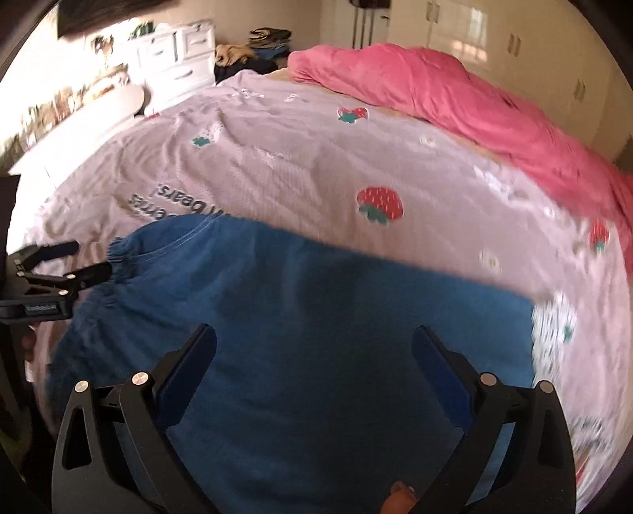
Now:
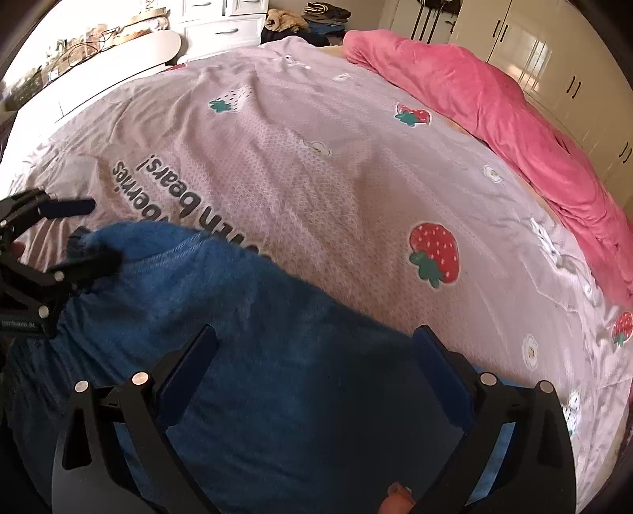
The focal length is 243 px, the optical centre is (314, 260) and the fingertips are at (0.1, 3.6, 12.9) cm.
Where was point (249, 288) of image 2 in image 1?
[251, 239]
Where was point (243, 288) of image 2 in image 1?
[248, 238]
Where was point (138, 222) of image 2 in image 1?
[168, 218]
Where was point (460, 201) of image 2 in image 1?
[400, 167]
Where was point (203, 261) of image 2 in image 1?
[218, 228]
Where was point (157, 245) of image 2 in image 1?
[185, 228]
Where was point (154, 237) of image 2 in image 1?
[181, 224]
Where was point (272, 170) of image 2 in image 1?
[251, 176]
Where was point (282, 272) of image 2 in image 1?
[271, 228]
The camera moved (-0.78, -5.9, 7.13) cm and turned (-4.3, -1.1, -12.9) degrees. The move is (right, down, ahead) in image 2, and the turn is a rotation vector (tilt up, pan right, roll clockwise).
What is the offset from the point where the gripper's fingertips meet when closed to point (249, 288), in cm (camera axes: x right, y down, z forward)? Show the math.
Match in image 1: (251, 239)
Lens distortion: small
With the camera's turn undone = (251, 239) rotated by (4.3, 1.1, 12.9) degrees = (264, 208)
Disparity in y = 208 - 288 = -80 px
Pixels from centre = 208 - 260 = -52 px
Depth = (focal length * move down - pixels from centre * move ahead) / disparity = (243 * (-5.9) - (-52) * 7.13) / (-80) = (-1433.7 - (-370.76)) / (-80) = -1062.94 / (-80) = 13.3 cm
Right of the camera: about -3.7 cm
Down from the camera: about 1.6 cm
Offset = (right, down, depth) - fingertips = (-3.7, 1.6, 13.3) - (0.1, 3.6, 12.9) = (-3.8, -2.0, 0.4) cm
Would the fingertips close on that exact spot? no
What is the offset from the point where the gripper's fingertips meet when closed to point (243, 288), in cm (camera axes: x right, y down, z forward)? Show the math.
Match in image 1: (248, 238)
Lens distortion: small
With the camera's turn undone = (248, 238) rotated by (4.3, 1.1, 12.9) degrees = (261, 206)
Disparity in y = 206 - 288 = -82 px
Pixels from centre = 206 - 260 = -54 px
Depth = (focal length * move down - pixels from centre * move ahead) / disparity = (243 * (-5.9) - (-54) * 7.13) / (-82) = (-1433.7 - (-385.02)) / (-82) = -1048.68 / (-82) = 12.8 cm
Right of the camera = (x - centre x) * depth / focal length = (243 - 314) * 12.8 / 243 = -3.7 cm
Down from the camera = (y - centre y) * depth / focal length = (288 - 260) * 12.8 / 243 = 1.5 cm
Offset = (right, down, depth) - fingertips = (-3.7, 1.5, 12.8) - (0.1, 3.6, 12.9) = (-3.8, -2.1, -0.1) cm
Would the fingertips close on that exact spot? no
